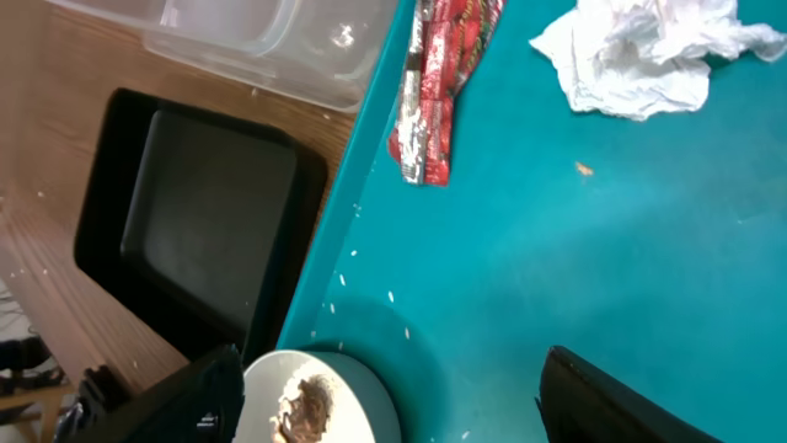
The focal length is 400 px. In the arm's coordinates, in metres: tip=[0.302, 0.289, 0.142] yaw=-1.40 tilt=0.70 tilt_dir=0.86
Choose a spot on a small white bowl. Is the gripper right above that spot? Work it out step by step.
Small white bowl: at (268, 373)
Going straight down, the gripper lands at: (514, 303)
Error right in the picture: about -0.153 m
Error up in the picture: about -0.051 m
Picture right, in the arm's axes = (cos(yaw), sin(yaw)) = (cos(-1.40), sin(-1.40)) = (0.170, -0.985)
Picture up, in the arm's axes = (-sin(yaw), cos(yaw)) = (0.985, 0.170)
Move = error right * picture right + error up * picture up = -0.153 * (0.170, -0.985) + (-0.051) * (0.985, 0.170) = (-0.076, 0.142) m
New position = tip + move = (0.302, 0.289) + (-0.076, 0.142) = (0.226, 0.431) m
Length of the move = sqrt((-0.076)^2 + 0.142^2) = 0.161 m
Lined up (within 0.02 m)? 0.161 >= 0.02, so no
